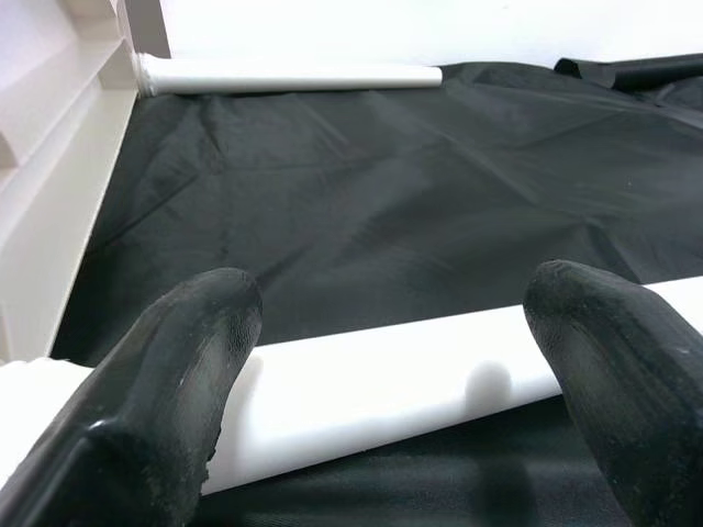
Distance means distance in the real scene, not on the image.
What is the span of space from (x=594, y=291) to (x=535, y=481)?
0.08 meters

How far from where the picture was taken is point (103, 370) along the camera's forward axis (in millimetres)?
61

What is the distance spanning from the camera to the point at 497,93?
1.808 ft

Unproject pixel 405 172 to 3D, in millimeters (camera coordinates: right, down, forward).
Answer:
(36, -66, 329)

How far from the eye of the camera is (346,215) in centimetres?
26.9

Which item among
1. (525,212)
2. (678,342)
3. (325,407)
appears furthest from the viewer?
(525,212)

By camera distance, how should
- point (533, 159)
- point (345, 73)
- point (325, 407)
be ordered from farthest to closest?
point (345, 73)
point (533, 159)
point (325, 407)

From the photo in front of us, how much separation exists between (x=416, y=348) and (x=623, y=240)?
0.19 m

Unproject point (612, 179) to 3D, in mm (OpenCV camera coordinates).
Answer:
(195, -63, 340)

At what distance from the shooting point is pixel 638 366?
64mm

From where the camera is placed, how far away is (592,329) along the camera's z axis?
7.5 centimetres

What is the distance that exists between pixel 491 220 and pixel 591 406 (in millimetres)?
205

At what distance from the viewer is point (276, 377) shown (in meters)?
0.12

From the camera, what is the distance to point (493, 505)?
125mm

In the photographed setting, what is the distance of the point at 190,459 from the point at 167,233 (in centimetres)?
20.1

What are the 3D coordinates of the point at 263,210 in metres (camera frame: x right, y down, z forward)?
(-0.057, -0.032, 0.271)

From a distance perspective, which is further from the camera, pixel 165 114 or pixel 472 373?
pixel 165 114

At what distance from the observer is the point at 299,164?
1.107 ft

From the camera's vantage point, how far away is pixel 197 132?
0.38 meters

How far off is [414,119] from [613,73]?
336 millimetres

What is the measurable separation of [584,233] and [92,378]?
265 mm

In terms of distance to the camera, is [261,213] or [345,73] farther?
[345,73]
